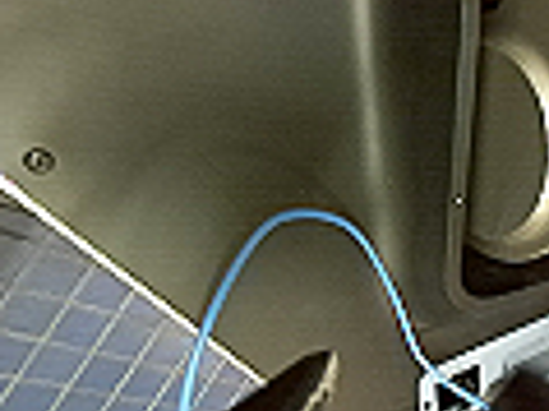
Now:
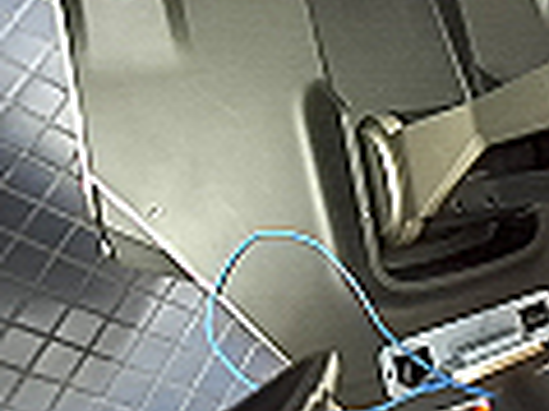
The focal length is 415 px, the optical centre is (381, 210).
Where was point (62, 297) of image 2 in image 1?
out of view
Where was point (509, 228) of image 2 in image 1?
out of view
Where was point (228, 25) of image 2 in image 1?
out of view
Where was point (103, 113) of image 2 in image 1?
out of view
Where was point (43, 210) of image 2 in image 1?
out of view
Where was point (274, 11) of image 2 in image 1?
out of view
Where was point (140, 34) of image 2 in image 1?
out of view
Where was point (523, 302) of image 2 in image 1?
out of view
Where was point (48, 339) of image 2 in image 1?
out of view
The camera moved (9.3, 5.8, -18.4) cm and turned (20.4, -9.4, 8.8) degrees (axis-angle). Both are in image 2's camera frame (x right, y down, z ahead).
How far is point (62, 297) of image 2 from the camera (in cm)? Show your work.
Same point in image 1: out of view, so can't triangulate
Depth by eye ≈ 58.1 cm
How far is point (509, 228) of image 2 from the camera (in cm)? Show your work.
Same point in image 1: out of view, so can't triangulate
Depth by eye ≈ 48.7 cm
